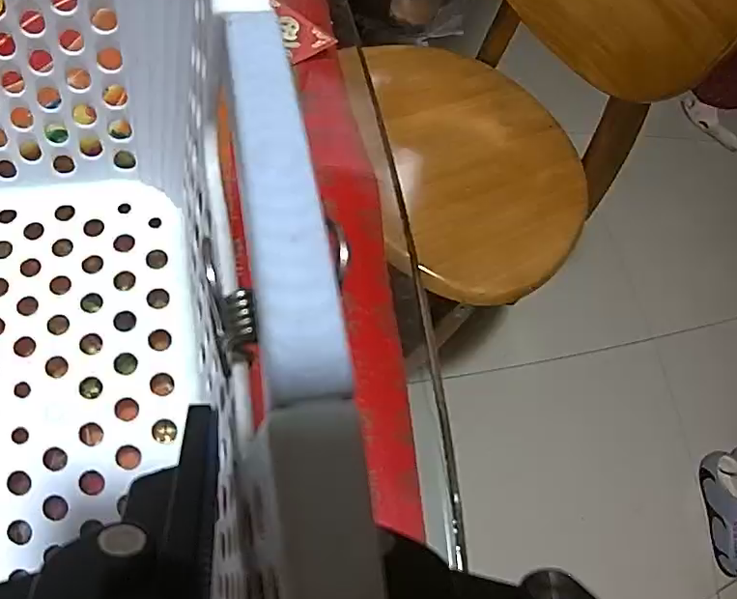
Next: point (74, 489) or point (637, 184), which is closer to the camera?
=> point (74, 489)
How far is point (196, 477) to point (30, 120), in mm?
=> 158
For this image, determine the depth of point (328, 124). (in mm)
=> 274
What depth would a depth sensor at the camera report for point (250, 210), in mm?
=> 81
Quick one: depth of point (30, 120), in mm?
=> 181
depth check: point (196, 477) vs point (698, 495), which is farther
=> point (698, 495)
